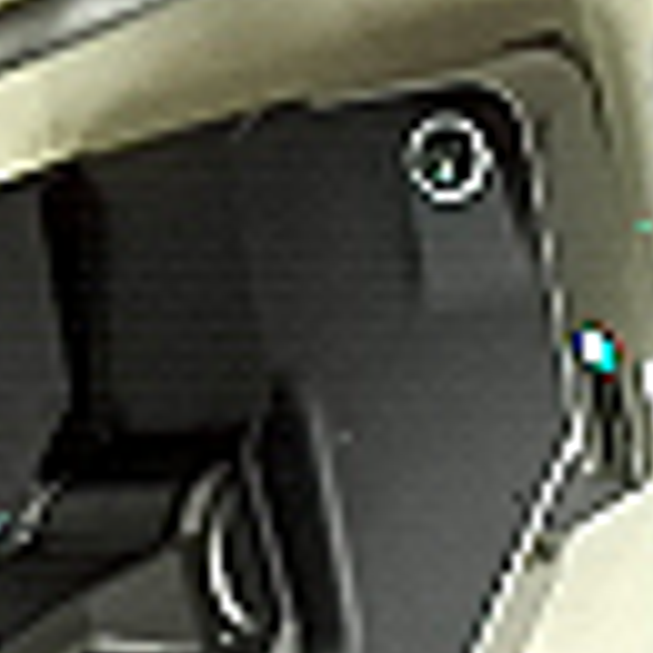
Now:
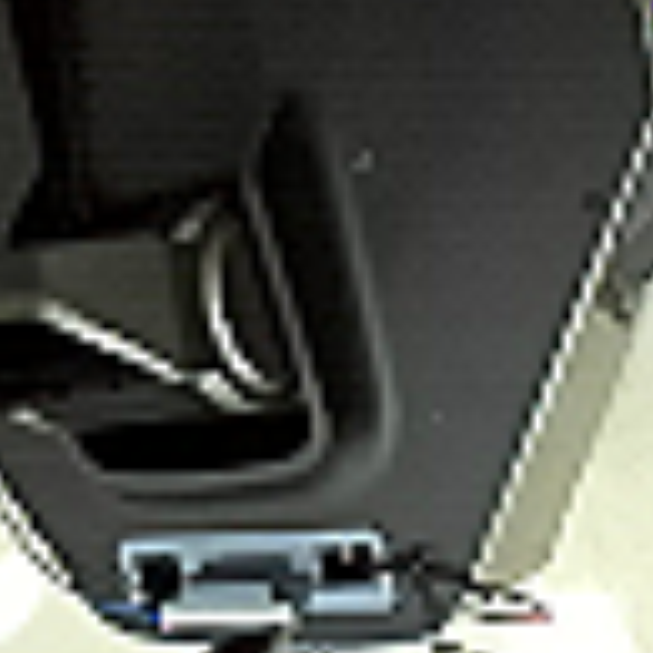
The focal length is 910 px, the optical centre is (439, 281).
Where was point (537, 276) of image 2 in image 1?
[477, 550]
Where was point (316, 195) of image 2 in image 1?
[303, 464]
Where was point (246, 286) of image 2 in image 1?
[242, 546]
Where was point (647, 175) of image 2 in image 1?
[564, 484]
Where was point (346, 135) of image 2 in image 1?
[332, 414]
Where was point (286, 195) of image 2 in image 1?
[279, 465]
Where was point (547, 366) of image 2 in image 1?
[482, 622]
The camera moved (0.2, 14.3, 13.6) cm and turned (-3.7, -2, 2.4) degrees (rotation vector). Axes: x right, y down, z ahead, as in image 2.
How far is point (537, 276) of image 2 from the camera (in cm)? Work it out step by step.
Same point in image 1: (477, 550)
Lens distortion: small
Without the rotation = (477, 550) rotated by (3.7, 2, -2.4) degrees = (518, 485)
Parallax in y = 485 − 276 = 209 px
Pixels from centre = 485 − 281 = 204 px
Depth = (focal length × move down − pixels from centre × move ahead) / parallax = (910 × 14.3 − 204 × 13.6) / 209 = (13013 − 2774.4) / 209 = 10238.6 / 209 = 49.0 cm
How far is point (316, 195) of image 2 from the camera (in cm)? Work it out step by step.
Same point in image 1: (303, 464)
Lens distortion: small
Without the rotation = (303, 464) rotated by (3.7, 2, -2.4) degrees = (343, 408)
Parallax in y = 408 − 195 = 213 px
Pixels from centre = 408 − 281 = 127 px
Depth = (focal length × move down − pixels from centre × move ahead) / parallax = (910 × 14.3 − 127 × 13.6) / 213 = (13013 − 1727.2) / 213 = 11285.8 / 213 = 53.0 cm
